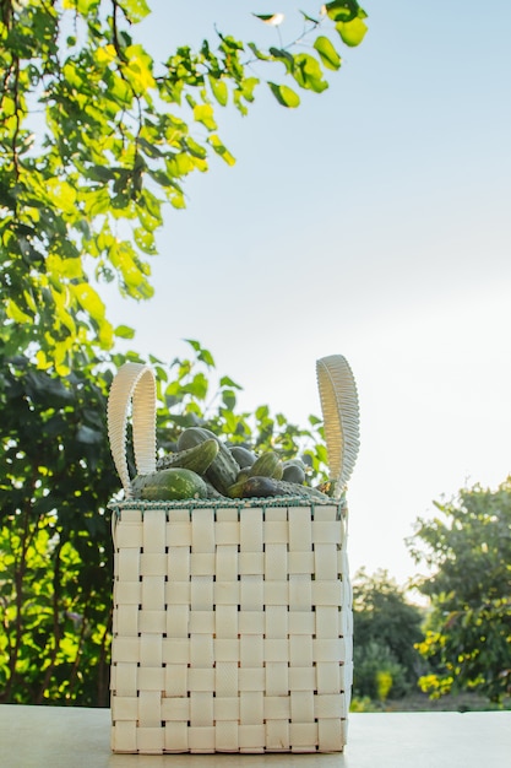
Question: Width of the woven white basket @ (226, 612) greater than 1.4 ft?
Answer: no

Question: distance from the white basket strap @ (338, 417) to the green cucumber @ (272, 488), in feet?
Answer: Straight line: 0.4 ft.

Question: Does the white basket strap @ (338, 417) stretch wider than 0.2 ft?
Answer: no

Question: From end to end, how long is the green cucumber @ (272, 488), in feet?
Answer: Looks like 0.4 ft.

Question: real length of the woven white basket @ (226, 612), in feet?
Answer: It comes to about 1.5 ft.

